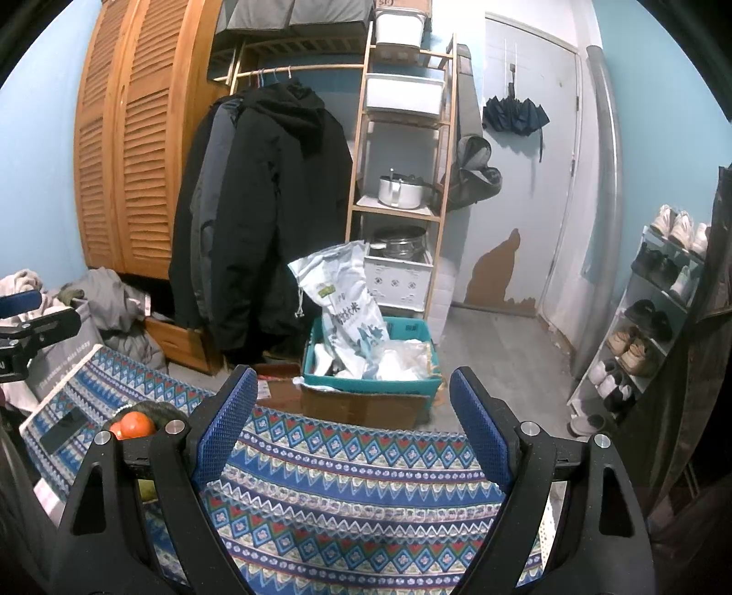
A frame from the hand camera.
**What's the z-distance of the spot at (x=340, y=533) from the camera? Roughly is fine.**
About 32 cm

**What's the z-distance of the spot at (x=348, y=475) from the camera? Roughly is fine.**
About 42 cm

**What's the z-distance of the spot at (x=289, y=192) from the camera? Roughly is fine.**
About 68 cm

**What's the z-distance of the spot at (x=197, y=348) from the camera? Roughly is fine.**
About 95 cm

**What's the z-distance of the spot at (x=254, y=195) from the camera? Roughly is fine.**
About 64 cm

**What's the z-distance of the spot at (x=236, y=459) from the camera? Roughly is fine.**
About 39 cm

